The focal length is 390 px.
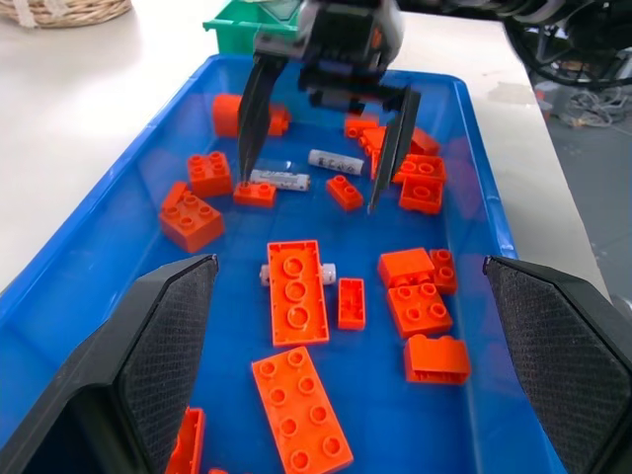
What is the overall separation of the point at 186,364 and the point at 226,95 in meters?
0.317

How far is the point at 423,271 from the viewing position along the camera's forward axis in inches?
9.38

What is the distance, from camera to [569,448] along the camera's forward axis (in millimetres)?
68

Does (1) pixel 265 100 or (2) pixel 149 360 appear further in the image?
(1) pixel 265 100

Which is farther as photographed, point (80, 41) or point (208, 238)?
point (80, 41)

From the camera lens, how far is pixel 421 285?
0.768ft

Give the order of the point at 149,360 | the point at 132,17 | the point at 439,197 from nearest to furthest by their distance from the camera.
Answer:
the point at 149,360
the point at 439,197
the point at 132,17

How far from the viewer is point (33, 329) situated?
0.172 meters

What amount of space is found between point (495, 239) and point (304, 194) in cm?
14.9

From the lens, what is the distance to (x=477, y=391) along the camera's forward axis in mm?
189

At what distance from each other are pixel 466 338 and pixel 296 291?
0.319ft

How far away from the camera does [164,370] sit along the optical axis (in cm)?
6.8

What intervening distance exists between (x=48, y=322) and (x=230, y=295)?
0.094 metres

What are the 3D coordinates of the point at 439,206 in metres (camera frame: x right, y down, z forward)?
(0.092, -0.024, 0.282)

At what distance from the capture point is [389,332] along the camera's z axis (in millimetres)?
224

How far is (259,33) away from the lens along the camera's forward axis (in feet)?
0.734

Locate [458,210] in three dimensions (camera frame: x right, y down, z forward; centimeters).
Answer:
(9.8, -2.0, 26.2)

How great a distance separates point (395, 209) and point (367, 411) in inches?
5.98

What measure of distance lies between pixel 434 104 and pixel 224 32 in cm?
21.6

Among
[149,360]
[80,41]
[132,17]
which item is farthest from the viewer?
[132,17]

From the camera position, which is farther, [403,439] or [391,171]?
[391,171]

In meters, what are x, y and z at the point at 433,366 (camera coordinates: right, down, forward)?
(0.060, 0.064, 0.195)

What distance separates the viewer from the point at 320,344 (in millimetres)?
218
